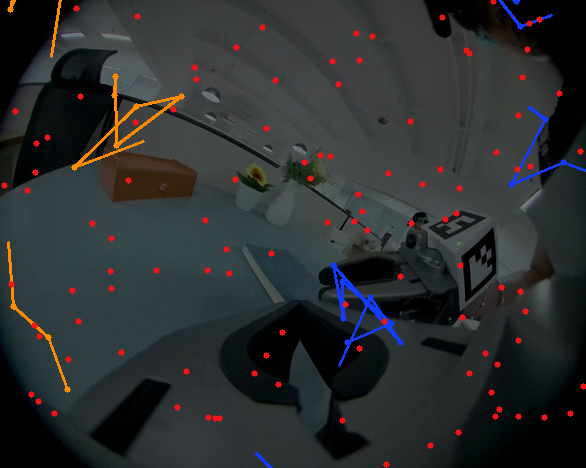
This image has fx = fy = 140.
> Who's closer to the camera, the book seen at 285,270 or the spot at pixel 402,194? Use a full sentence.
Depth-wise, of the book seen at 285,270 and the spot at pixel 402,194, the nearer is the book seen at 285,270.
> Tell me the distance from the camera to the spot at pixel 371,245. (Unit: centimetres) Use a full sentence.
The spot at pixel 371,245 has a depth from the camera of 191.5 cm.
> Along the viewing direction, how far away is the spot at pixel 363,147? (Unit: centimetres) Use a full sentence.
The spot at pixel 363,147 appears at a camera distance of 371.1 cm.
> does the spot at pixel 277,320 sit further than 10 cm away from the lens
no
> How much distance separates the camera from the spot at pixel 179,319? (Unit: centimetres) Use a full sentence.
Looking through the camera, the spot at pixel 179,319 is about 10.3 cm away.
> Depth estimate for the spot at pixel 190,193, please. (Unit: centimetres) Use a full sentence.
Measured from the camera, the spot at pixel 190,193 is 36.1 cm away.
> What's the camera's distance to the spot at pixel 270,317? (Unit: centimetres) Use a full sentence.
The camera sees the spot at pixel 270,317 at a depth of 7.5 cm.
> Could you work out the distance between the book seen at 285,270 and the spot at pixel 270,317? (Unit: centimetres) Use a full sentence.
The 3D distance between the book seen at 285,270 and the spot at pixel 270,317 comes to 20.8 cm.
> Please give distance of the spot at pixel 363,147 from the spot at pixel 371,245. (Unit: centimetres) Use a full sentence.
The straight-line distance between the spot at pixel 363,147 and the spot at pixel 371,245 is 356.2 cm.
